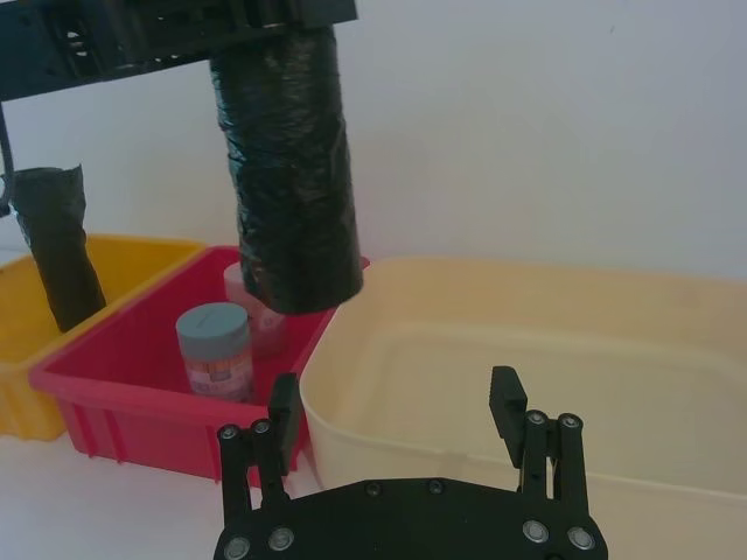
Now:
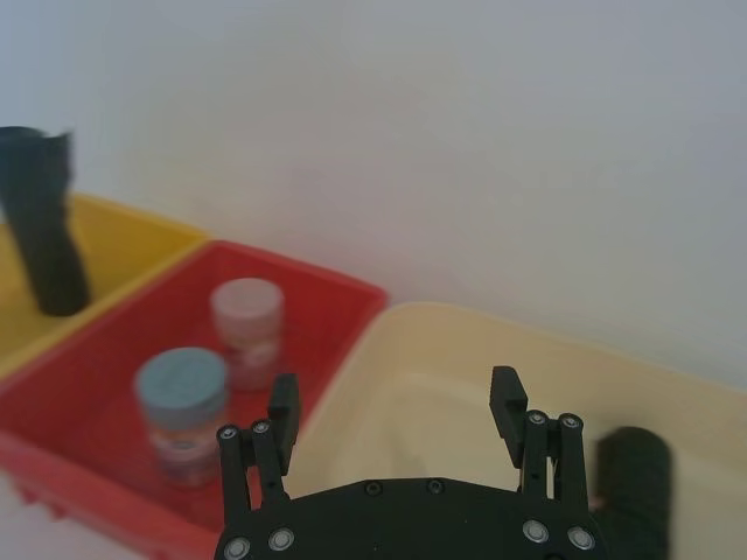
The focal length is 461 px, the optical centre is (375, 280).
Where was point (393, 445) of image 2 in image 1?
[443, 374]
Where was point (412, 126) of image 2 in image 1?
[413, 121]
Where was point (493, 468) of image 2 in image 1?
[532, 379]
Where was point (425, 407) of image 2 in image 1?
[464, 347]
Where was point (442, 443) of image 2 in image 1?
[485, 368]
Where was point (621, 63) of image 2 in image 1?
[565, 38]
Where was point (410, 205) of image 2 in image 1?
[420, 188]
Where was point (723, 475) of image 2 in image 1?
[729, 357]
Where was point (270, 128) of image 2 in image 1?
hidden
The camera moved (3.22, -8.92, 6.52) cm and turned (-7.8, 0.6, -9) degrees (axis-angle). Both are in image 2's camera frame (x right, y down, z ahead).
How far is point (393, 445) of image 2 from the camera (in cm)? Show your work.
Same point in image 1: (443, 374)
Lens distortion: small
Corrected for the turn = (443, 374) rotated by (7.8, -0.6, 9) degrees = (426, 319)
Shift in y = 319 - 445 = -126 px
Pixels from centre = 319 - 280 = 39 px
Depth = (focal length * move down - pixels from centre * move ahead) / shift = (461 * (-8.92) - 39 * 6.52) / (-126) = (-4112.12 - 254.28) / (-126) = -4366.4 / (-126) = 34.7 cm
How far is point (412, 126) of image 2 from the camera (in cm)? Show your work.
Same point in image 1: (413, 121)
Lens distortion: small
Corrected for the turn = (413, 121) rotated by (7.8, -0.6, 9) degrees = (441, 56)
Shift in y = 56 - 126 = -70 px
Pixels from centre = 56 - 280 = -224 px
Depth = (focal length * move down - pixels from centre * move ahead) / shift = (461 * (-8.92) - (-224) * 6.52) / (-70) = (-4112.12 - (-1460.48)) / (-70) = -2651.64 / (-70) = 37.9 cm
